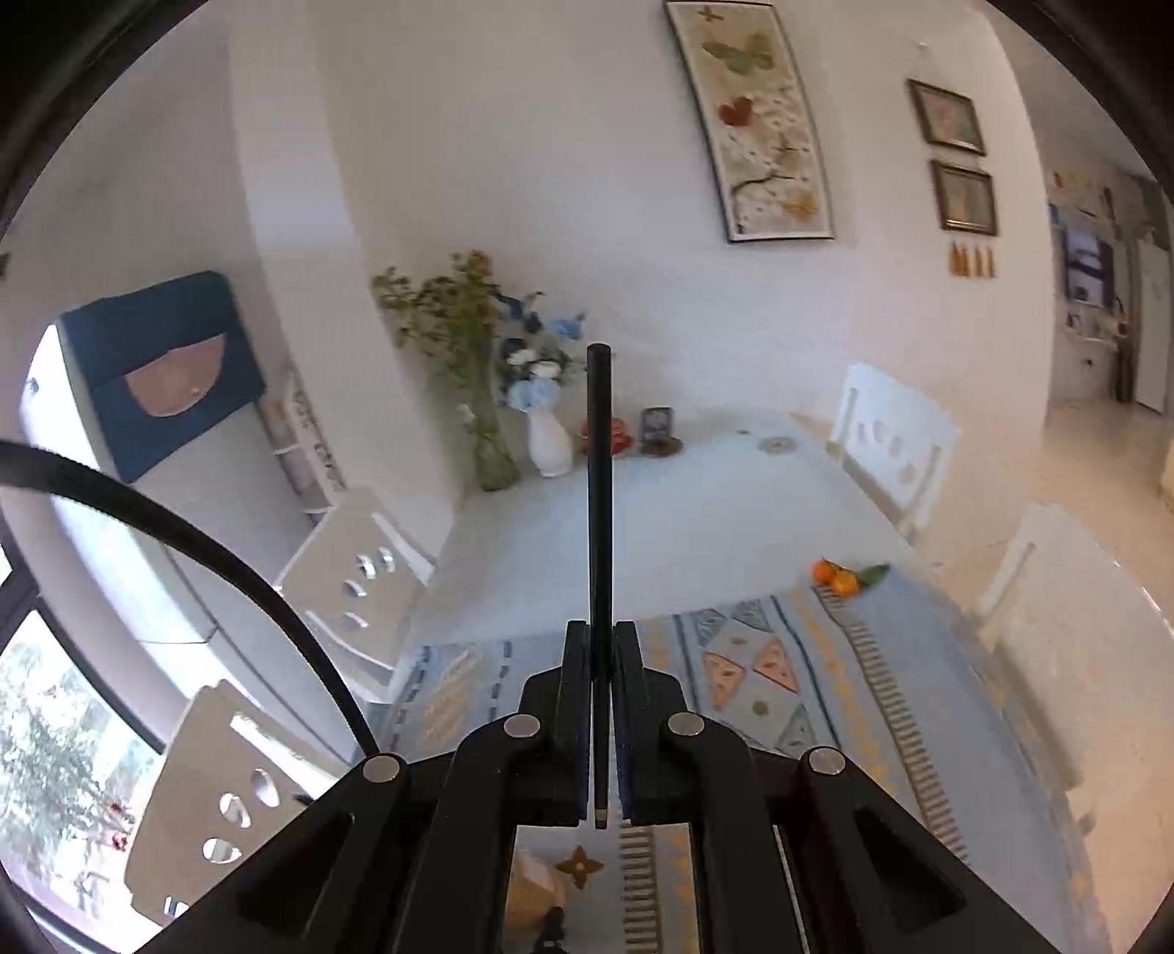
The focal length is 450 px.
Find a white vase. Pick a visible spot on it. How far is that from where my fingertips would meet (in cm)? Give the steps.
Where the fingertips would meet: pixel (593, 645), depth ≈ 12.9 cm
White vase: pixel (552, 455), depth ≈ 97.8 cm
Forward = object depth − fingertip depth = 97.8 − 12.9 = 84.9 cm
Right of the fingertips ≈ -8.3 cm
Down from the fingertips ≈ -18.0 cm
Straight-line distance = √(forward² + right² + down²) = √(84.9² + (-8.3)² + (-18.0)²) = 87.2 cm
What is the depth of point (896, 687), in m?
0.381
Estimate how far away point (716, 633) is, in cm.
53.5
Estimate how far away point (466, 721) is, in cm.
48.9
